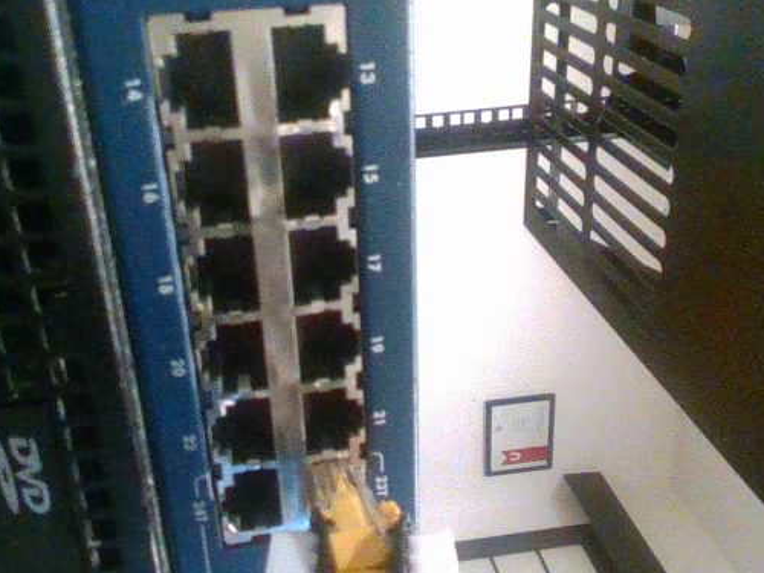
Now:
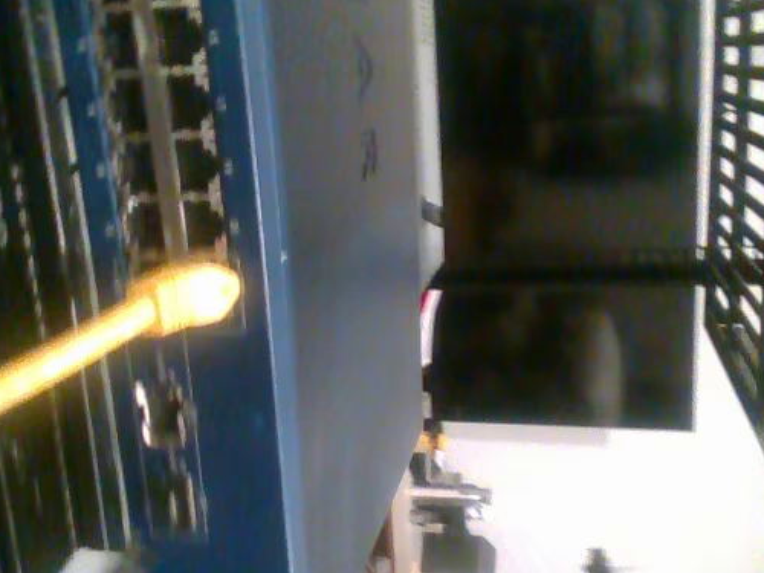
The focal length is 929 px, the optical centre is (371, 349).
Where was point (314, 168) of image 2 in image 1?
hidden
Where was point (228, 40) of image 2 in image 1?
[391, 184]
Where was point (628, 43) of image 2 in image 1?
out of view
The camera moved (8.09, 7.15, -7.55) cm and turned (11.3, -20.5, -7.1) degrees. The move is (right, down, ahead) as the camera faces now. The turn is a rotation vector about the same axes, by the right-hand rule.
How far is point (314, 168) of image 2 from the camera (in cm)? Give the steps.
Match in image 1: hidden, so can't triangulate
Depth by eye: about 24.8 cm
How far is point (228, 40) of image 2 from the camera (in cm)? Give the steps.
Match in image 1: (391, 184)
Lens distortion: small
With the camera's turn undone = (391, 184) rotated by (-11.3, 20.5, 7.1) degrees = (749, 391)
Disparity in x = 749 - 228 = 521 px
Pixels from centre = 749 - 371 = 378 px
Depth = (focal length * move right - pixels from centre * move ahead) / disparity = (929 * 8.09 - 378 * (-7.55)) / 521 = (7515.61 - (-2853.9)) / 521 = 10369.51 / 521 = 19.9 cm
